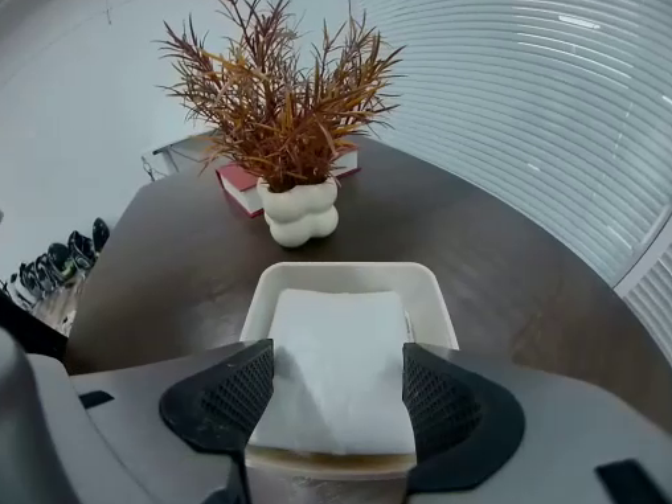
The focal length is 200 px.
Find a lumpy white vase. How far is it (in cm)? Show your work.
Pixel: (300, 213)
Edges: (265, 213), (337, 211)
Apparent span = √((337 - 265)² + (213 - 211)²) = 72 px
Real span ≈ 9.3 cm
Depth = focal length × real span / apparent span = 200 × 9.3 / 72 = 25.8 cm
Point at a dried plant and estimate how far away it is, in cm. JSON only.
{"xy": [283, 119], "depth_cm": 15.9}
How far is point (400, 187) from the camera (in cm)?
41.0
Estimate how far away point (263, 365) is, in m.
0.086
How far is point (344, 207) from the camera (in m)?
0.358
